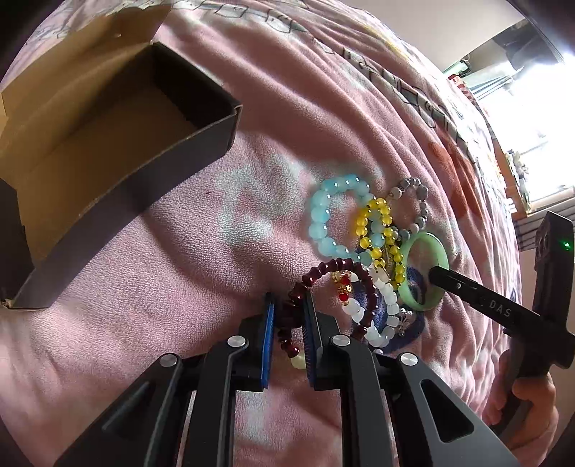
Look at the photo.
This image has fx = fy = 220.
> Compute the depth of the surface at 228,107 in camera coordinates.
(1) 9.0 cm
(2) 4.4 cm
1
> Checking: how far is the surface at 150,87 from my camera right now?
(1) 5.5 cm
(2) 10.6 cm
2
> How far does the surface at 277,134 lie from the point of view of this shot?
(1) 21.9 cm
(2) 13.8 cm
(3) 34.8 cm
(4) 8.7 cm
2
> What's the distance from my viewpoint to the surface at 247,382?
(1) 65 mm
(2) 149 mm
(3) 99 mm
1
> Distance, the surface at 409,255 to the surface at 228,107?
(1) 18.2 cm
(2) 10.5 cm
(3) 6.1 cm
1
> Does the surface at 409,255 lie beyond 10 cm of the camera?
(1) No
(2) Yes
2
